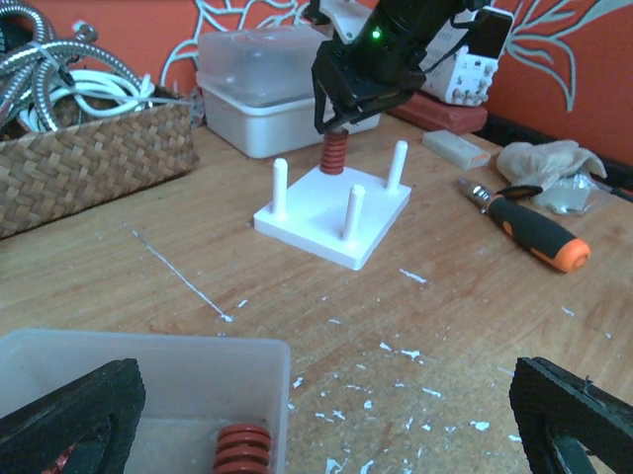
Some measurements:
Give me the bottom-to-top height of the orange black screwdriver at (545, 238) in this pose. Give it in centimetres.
3.6 centimetres
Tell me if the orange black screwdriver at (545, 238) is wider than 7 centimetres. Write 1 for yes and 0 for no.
0
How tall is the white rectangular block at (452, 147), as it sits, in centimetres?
1.8 centimetres
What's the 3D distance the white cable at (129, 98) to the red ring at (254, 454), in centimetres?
37.1 centimetres
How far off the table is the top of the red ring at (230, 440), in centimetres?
3.2 centimetres
